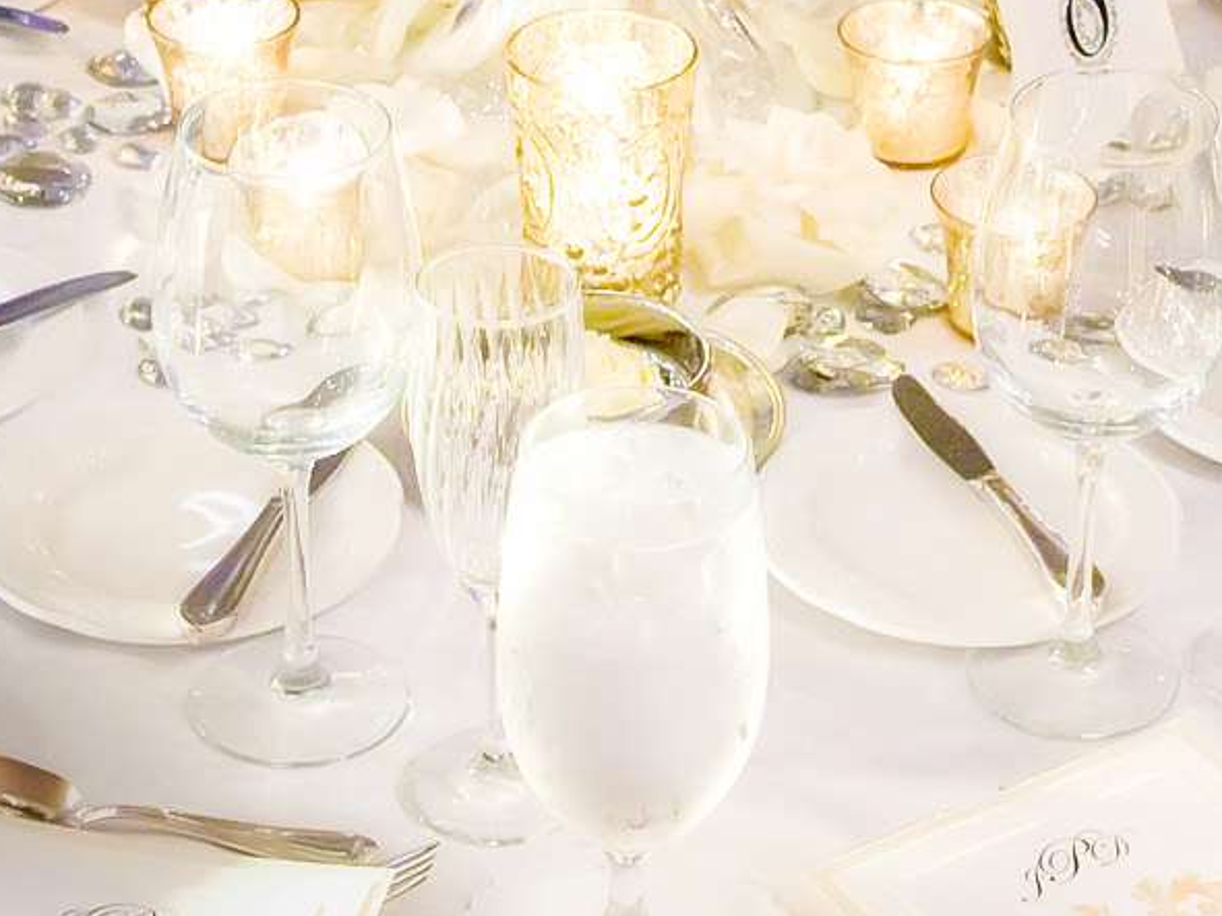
Depth reading at the wine glass at pixel [286, 369]? -> 1.32 m
How far from the camera would you say the spot at pixel [881, 222] is? -> 1.59 m
distance from camera to the spot at pixel [710, 575]? -> 1.20 m
What's the 3D distance the spot at pixel [710, 575] to the wine glass at pixel [286, 369]? -> 0.18 m
Quick one: depth of the spot at pixel [861, 398]? -> 1.51 m
How far is the spot at pixel [962, 569] from where the picture was taken? -> 1.41 m
